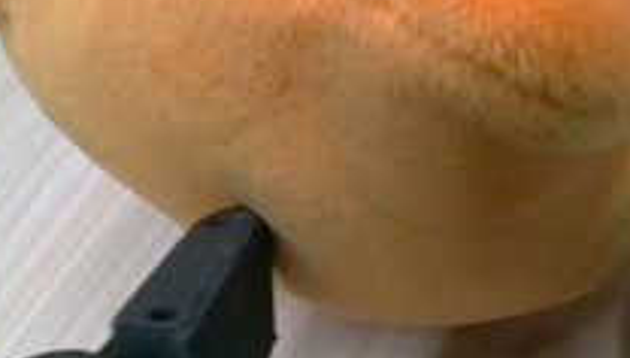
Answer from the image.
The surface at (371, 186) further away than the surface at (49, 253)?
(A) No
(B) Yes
A
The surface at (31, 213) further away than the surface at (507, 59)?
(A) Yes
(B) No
A
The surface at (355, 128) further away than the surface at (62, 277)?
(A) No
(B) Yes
A
